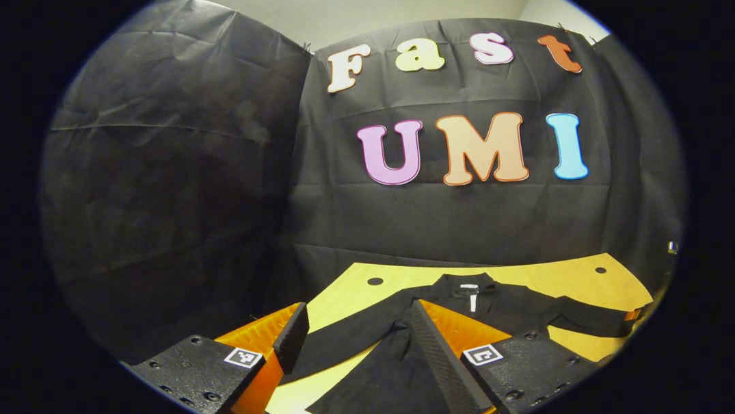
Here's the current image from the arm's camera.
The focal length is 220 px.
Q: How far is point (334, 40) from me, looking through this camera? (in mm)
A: 942 mm
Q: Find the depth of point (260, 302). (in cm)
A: 73.1 cm
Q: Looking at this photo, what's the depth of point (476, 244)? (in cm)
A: 77.6 cm
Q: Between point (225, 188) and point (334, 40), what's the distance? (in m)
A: 1.183 m
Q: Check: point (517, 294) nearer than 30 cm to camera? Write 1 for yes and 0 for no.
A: 0
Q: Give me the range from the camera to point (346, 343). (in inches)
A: 14.6 in
